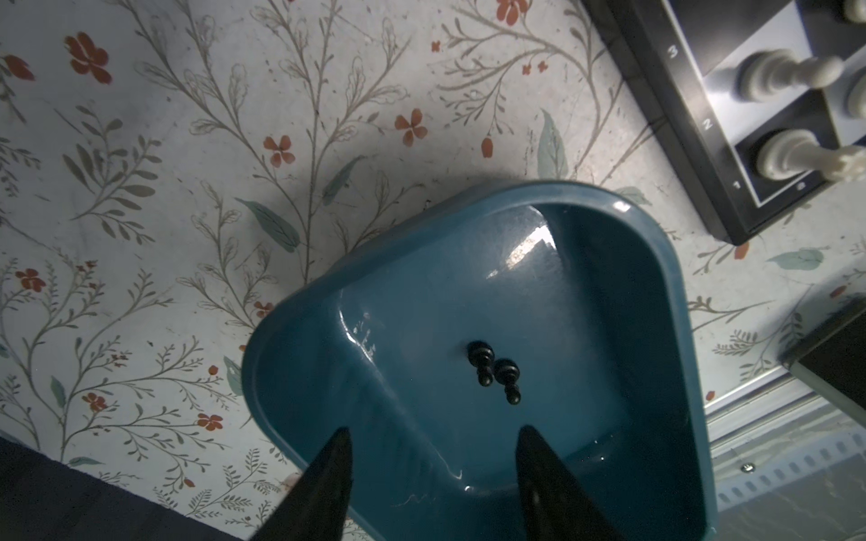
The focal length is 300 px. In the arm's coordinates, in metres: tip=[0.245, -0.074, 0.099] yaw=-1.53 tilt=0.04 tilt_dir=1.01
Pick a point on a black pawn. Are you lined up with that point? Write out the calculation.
Black pawn: at (506, 370)
Where the gripper would land: (434, 297)
Gap right in the image: about 0.045 m
Gap up in the image: about -0.046 m
Image right, in the arm's axes = (cos(yaw), sin(yaw)) = (cos(-1.53), sin(-1.53)) = (0.041, -0.999)
Image up, in the arm's axes = (-sin(yaw), cos(yaw)) = (0.999, 0.041)
Move = gap right * image right + gap up * image up = 0.045 * (0.041, -0.999) + (-0.046) * (0.999, 0.041) = (-0.044, -0.047) m
Goal = tip + move = (0.245, -0.074) + (-0.044, -0.047) = (0.201, -0.121) m
Distance to move = sqrt((-0.044)^2 + (-0.047)^2) = 0.064 m
Lined up (within 0.02 m)? 0.064 >= 0.02, so no
